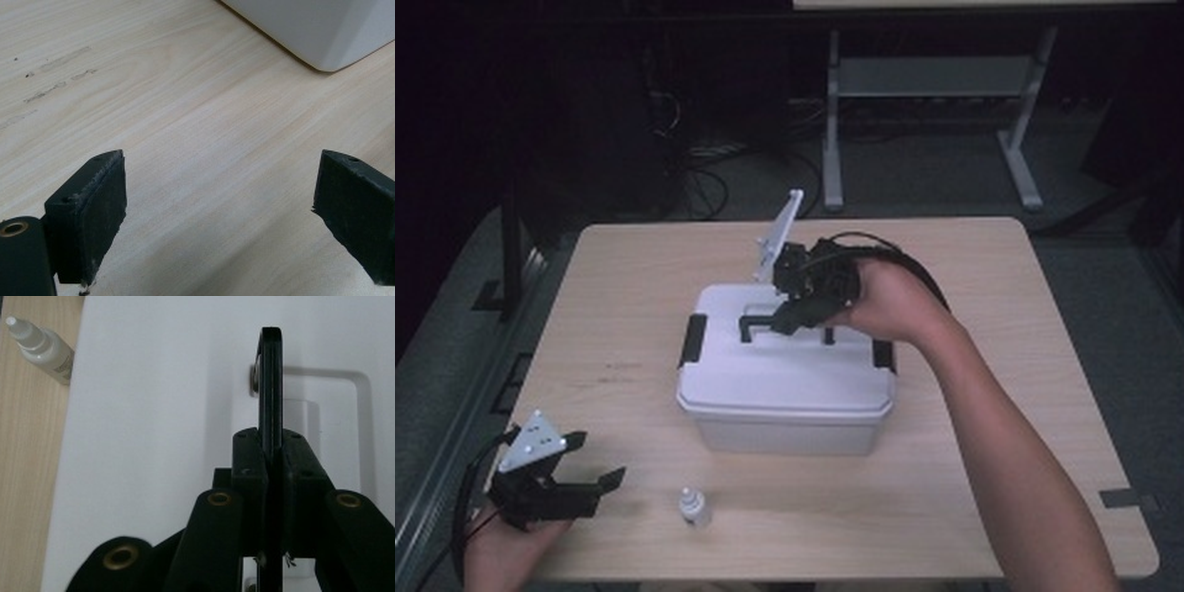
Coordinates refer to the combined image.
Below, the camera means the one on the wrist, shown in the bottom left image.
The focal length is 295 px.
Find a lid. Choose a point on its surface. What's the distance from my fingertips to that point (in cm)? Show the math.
Where the fingertips would meet: pixel (259, 452), depth ~ 11.2 cm
Lid: pixel (25, 333), depth ~ 20.7 cm
Forward = object depth - fingertip depth = 20.7 - 11.2 = 9.5 cm
Right of the fingertips ~ -15.9 cm
Down from the fingertips ~ -7.8 cm
Straight-line distance = sqrt(forward**2 + right**2 + down**2) = sqrt(9.5**2 + (-15.9)**2 + (-7.8)**2) = 20.1 cm
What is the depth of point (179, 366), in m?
0.14
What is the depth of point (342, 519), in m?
0.07
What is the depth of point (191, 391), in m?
0.13
